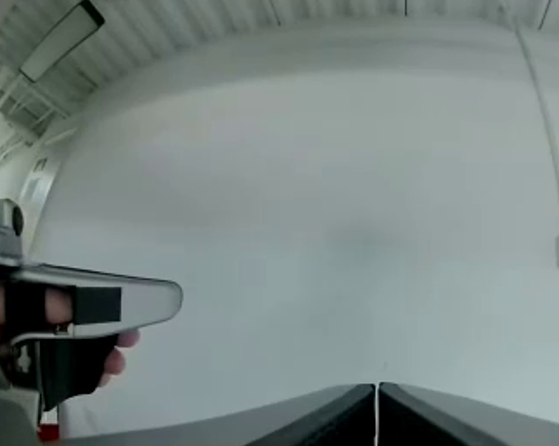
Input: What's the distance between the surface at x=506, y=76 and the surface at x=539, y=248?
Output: ~72.7 centimetres
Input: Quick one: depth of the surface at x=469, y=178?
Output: ~63.0 centimetres
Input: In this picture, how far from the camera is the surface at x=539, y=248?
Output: ~46.9 centimetres
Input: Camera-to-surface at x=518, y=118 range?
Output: ~62.7 centimetres
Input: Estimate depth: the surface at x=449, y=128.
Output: ~71.9 centimetres
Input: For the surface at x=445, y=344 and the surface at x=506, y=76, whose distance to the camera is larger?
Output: the surface at x=506, y=76
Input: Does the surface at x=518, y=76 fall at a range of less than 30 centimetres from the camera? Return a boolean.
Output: false
